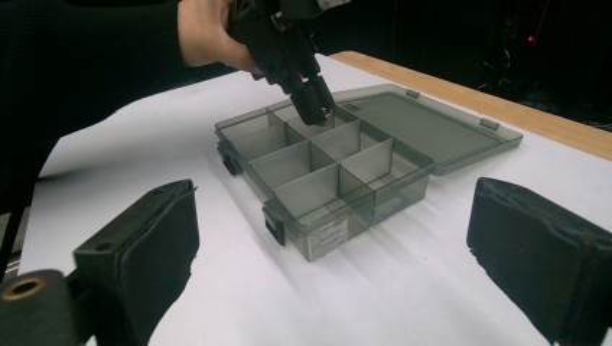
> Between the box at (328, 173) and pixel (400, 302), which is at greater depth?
The box at (328, 173)
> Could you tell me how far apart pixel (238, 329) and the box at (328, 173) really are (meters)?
0.138 meters
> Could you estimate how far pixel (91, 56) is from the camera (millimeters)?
280 millimeters
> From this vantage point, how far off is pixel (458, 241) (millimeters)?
247 millimeters
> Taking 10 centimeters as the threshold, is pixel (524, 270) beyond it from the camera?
No
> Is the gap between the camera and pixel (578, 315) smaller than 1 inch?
No
